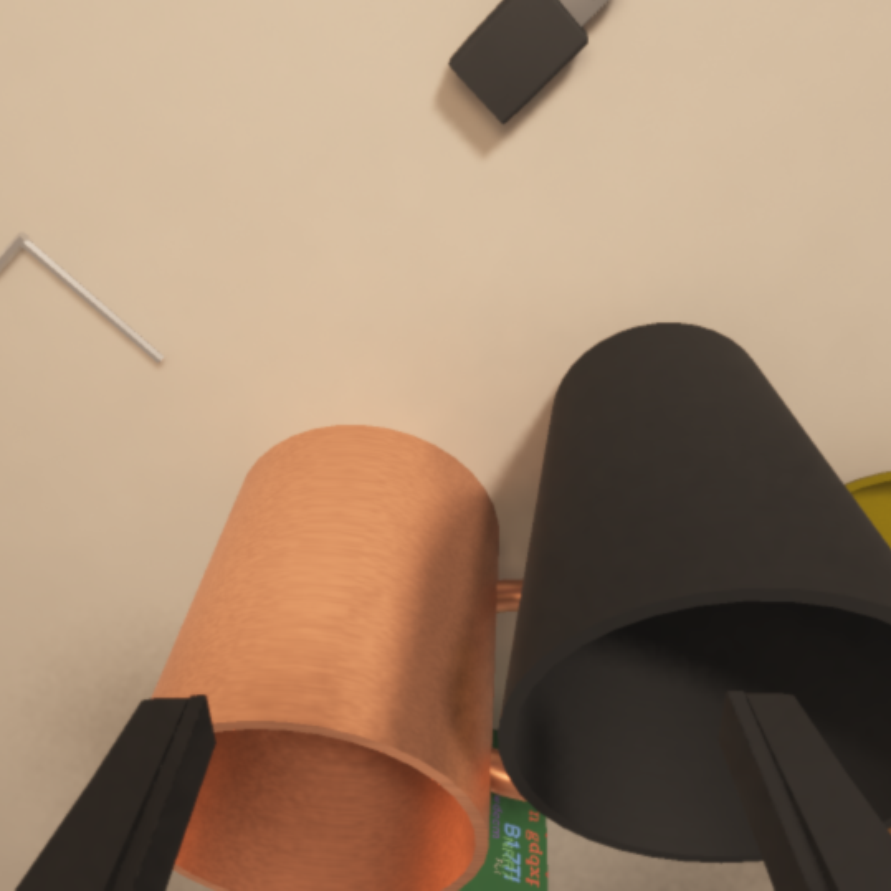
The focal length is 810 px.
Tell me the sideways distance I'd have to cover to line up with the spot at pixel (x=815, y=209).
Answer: 8.6 cm right
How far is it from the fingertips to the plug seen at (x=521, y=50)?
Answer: 13.8 cm
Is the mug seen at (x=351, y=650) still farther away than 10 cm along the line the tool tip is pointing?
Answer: No
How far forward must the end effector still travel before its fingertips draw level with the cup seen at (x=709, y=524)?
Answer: 4.1 cm
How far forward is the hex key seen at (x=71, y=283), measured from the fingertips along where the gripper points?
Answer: 13.9 cm
